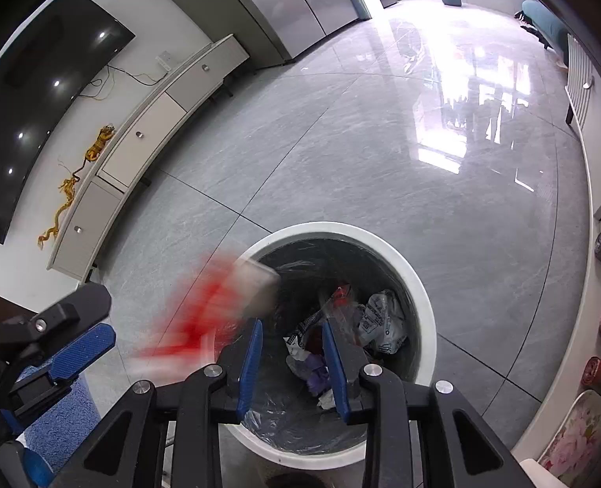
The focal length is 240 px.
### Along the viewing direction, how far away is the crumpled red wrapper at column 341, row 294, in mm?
329 mm

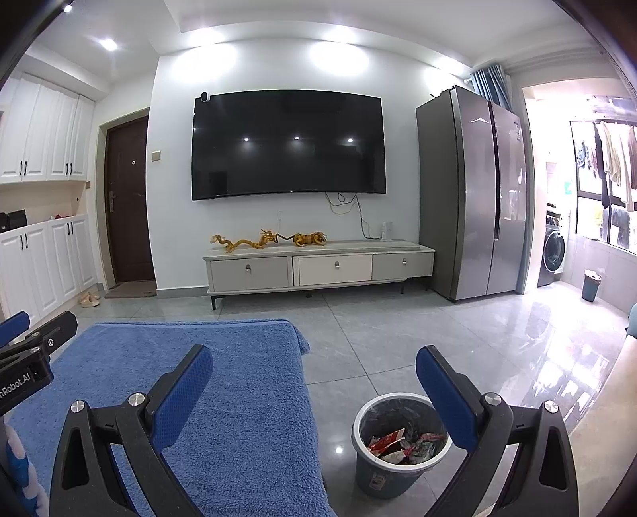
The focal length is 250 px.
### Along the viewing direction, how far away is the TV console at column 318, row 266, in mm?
1780 mm

